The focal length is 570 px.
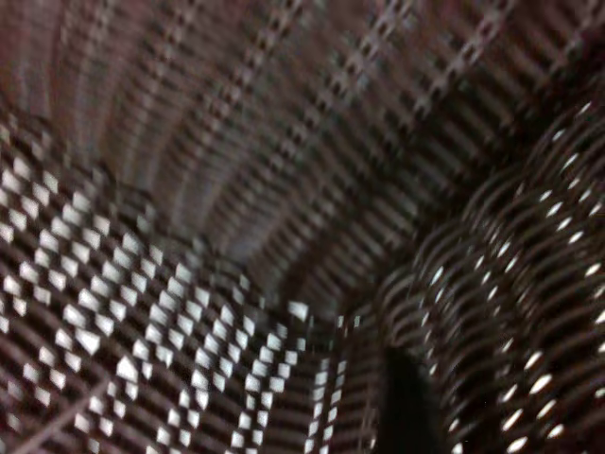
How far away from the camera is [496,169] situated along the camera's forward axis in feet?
0.58

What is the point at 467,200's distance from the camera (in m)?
0.19

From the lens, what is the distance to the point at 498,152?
6.93 inches
